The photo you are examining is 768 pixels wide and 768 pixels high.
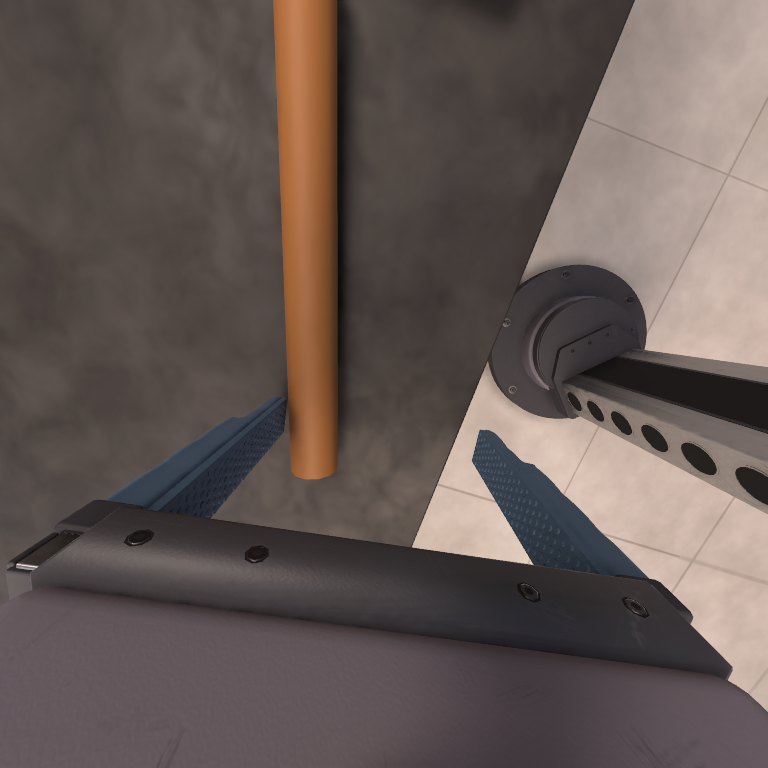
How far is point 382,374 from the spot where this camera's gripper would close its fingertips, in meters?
0.039

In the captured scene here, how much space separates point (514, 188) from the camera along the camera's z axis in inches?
7.46

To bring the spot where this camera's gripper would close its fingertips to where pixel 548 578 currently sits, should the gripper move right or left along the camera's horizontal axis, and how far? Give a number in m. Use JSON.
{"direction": "right", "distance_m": 0.040}

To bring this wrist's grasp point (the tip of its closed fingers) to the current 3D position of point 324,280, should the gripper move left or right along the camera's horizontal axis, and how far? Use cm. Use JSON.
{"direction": "left", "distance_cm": 3.3}

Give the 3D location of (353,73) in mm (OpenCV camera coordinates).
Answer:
(-18, -179, 176)

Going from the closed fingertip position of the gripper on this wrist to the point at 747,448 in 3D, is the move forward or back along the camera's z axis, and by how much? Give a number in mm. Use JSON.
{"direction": "forward", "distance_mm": 223}

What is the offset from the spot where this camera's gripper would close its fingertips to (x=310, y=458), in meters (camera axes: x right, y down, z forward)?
(-0.046, 0.016, -0.010)

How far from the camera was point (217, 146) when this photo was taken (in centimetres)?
18.4

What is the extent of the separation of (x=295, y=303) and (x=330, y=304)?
20 millimetres

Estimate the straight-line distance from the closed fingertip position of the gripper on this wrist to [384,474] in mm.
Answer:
47

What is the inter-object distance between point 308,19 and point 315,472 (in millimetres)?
237

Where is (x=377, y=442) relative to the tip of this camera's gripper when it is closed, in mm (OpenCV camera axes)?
(-3, 12, 21)

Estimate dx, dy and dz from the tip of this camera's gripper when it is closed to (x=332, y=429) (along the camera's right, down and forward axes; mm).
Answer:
(-32, -1, -6)

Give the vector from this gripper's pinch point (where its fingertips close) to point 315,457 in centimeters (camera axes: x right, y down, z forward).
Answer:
(-4.2, 1.6, -1.0)

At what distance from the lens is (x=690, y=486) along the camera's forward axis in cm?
111.5

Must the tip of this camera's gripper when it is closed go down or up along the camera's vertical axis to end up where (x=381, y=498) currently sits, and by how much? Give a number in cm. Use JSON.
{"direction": "down", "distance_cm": 5.8}

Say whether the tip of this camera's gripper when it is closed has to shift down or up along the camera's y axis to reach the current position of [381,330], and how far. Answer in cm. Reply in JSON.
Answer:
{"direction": "up", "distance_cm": 6.8}

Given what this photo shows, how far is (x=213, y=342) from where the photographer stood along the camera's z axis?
0.211 metres

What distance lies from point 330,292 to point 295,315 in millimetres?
24

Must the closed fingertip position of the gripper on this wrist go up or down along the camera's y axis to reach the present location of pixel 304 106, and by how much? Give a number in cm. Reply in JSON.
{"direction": "up", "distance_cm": 17.0}
